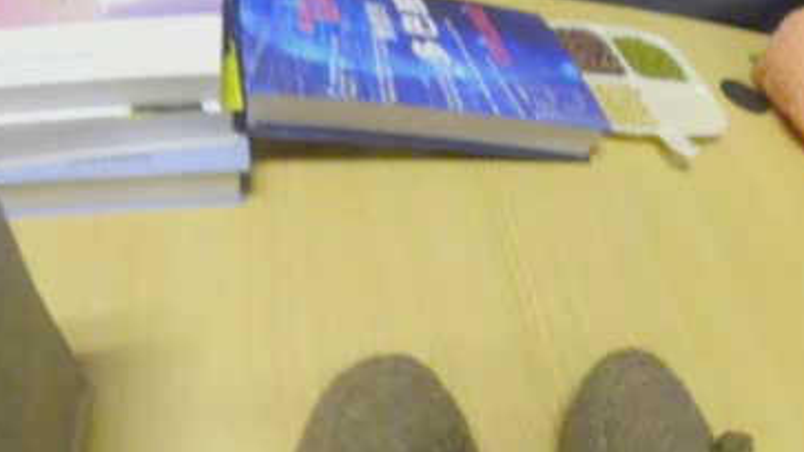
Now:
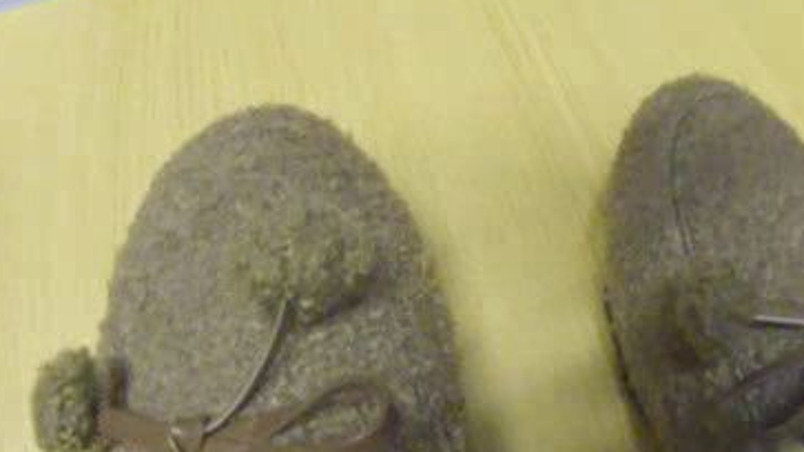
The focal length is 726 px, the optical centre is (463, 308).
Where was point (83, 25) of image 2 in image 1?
[241, 235]
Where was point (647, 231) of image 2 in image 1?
[588, 438]
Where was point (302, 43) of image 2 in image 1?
[391, 279]
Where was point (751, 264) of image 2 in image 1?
out of view
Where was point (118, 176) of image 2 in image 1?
[276, 357]
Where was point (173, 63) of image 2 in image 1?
[307, 281]
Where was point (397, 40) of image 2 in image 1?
[451, 285]
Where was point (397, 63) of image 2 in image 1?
[451, 302]
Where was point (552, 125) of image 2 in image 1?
[542, 354]
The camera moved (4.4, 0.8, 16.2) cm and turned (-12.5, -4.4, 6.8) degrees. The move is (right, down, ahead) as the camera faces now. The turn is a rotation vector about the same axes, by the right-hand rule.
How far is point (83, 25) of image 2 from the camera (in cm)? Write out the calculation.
In image 1: (241, 235)
Lens distortion: too large to triangulate
Estimated depth ≈ 25.0 cm
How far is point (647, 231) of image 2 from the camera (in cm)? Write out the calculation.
In image 1: (588, 438)
Lens distortion: too large to triangulate
Estimated depth ≈ 17.4 cm
